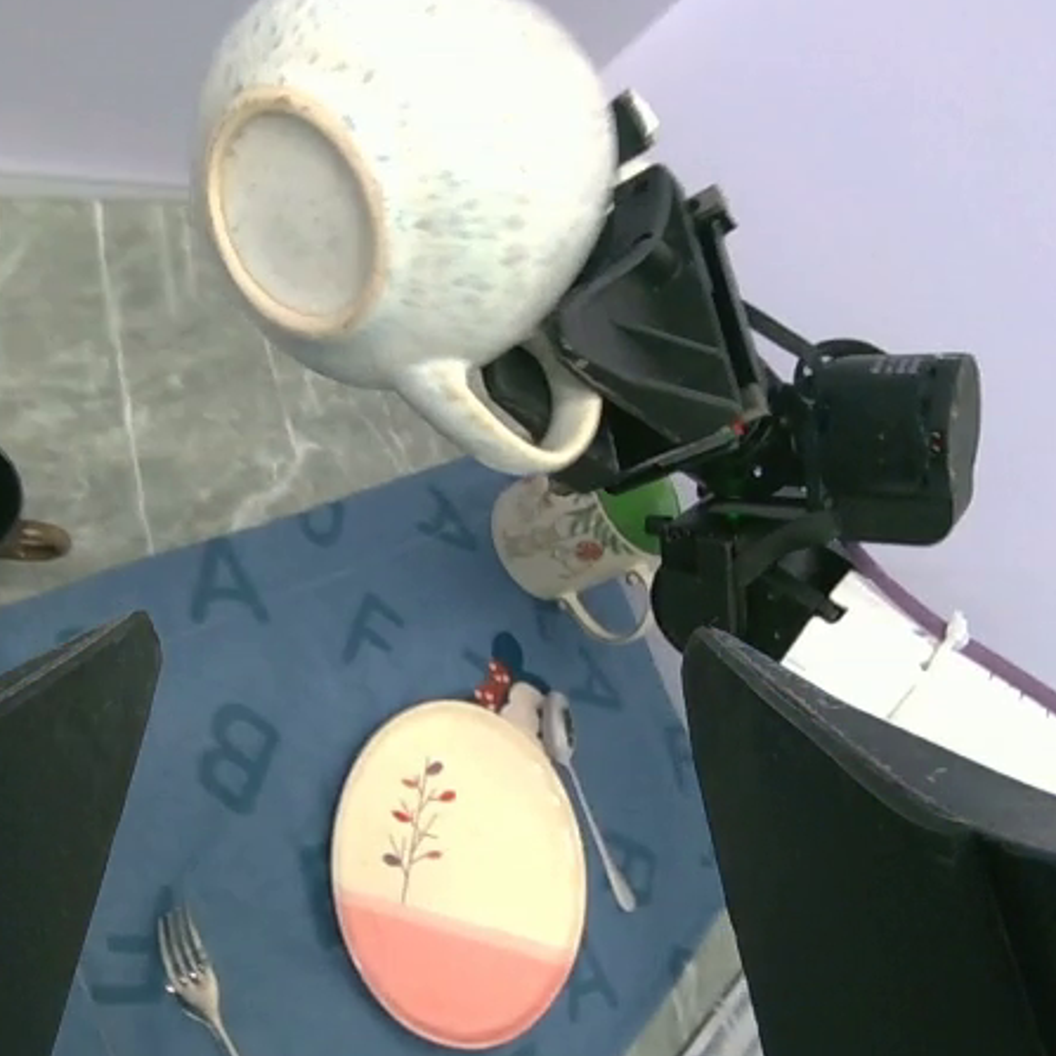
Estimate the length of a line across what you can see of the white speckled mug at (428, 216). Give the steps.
Real span ≈ 9.4 cm
Endpoints: (198, 202), (598, 227)
Apparent span = √((598 - 198)² + (227 - 202)²) = 401 px
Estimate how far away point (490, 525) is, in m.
0.732
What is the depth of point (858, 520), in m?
0.360
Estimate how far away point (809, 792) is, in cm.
9.7
